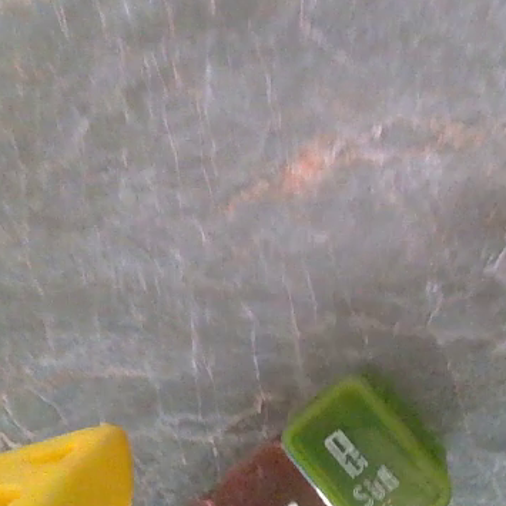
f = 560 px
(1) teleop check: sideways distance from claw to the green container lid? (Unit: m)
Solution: Right: 0.008m.
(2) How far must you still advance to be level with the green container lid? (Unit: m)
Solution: 0.037m.
